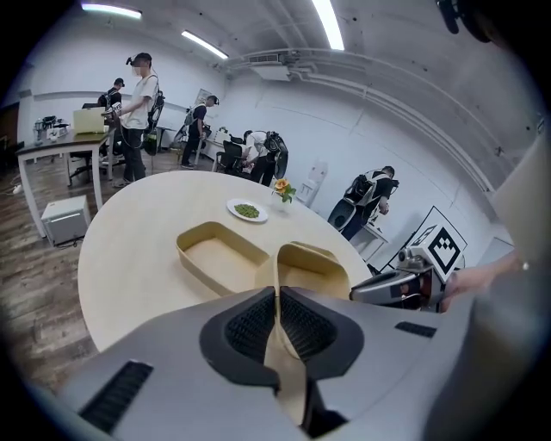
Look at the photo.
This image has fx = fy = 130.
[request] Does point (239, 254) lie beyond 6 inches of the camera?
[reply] Yes
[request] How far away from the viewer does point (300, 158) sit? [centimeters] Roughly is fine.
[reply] About 272 centimeters
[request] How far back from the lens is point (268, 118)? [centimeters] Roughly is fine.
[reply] About 296 centimeters
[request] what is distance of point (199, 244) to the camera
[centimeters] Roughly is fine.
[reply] About 26 centimeters
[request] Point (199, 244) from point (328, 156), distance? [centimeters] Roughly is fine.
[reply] About 289 centimeters
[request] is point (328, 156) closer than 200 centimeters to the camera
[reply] No
